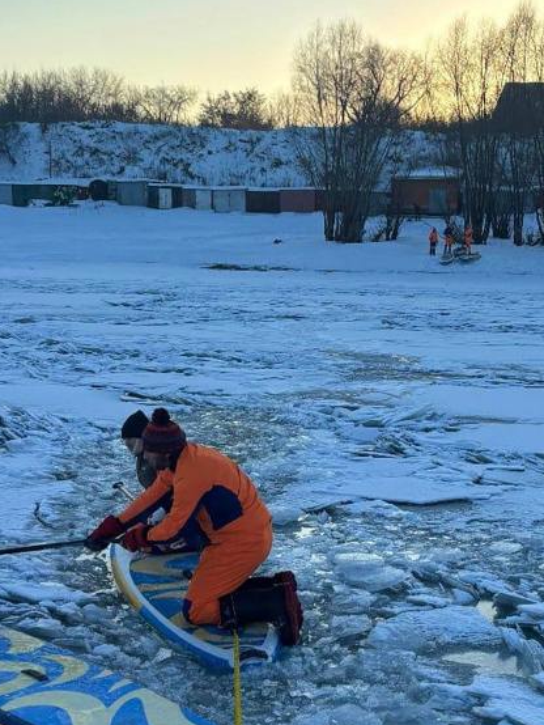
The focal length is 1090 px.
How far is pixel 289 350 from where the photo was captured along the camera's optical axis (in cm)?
1677

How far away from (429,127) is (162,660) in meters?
41.4

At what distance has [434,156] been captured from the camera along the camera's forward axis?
54.8 m

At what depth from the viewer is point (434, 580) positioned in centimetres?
668

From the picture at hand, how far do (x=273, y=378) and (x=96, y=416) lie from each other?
3.20 metres

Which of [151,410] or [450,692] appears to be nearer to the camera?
[450,692]

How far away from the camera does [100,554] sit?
718 cm

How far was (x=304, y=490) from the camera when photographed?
8776mm

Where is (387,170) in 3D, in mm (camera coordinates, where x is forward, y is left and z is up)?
(51263, -5446, 8879)

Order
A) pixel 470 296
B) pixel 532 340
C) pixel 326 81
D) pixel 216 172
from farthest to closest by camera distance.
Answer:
pixel 216 172 > pixel 326 81 > pixel 470 296 > pixel 532 340

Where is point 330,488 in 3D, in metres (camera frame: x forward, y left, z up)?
(8.81, -0.48, -1.03)

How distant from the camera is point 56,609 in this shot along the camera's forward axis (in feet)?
20.3

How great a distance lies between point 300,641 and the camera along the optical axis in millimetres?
5680

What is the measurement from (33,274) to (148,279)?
154 inches

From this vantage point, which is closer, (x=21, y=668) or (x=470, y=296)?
(x=21, y=668)

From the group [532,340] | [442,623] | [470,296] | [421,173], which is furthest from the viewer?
[421,173]

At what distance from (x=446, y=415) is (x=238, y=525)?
641cm

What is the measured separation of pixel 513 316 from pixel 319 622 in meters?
16.8

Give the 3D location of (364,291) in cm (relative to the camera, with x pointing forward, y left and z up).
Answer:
(2787, -237, 180)

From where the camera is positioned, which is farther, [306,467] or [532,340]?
[532,340]

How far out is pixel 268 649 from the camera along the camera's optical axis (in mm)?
5455

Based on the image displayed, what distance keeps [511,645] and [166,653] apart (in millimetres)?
1812

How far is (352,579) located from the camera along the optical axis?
6675mm
